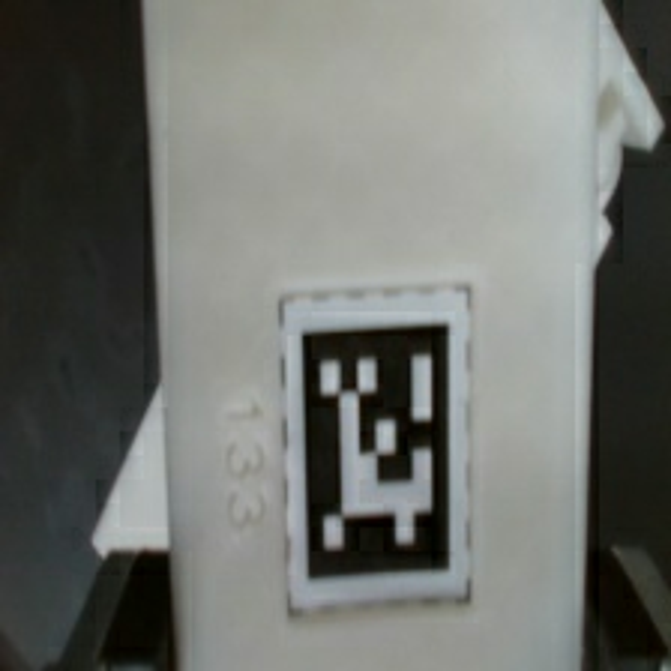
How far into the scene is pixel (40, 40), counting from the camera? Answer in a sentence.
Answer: Relative to the camera, pixel (40, 40) sits at a depth of 22.5 cm.
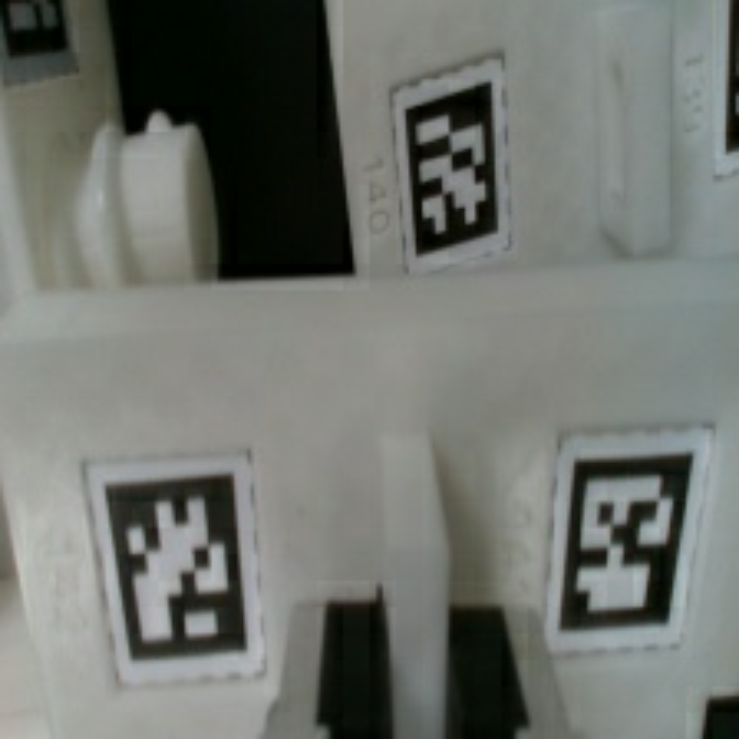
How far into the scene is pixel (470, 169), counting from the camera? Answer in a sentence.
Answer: Relative to the camera, pixel (470, 169) sits at a depth of 12.0 cm.
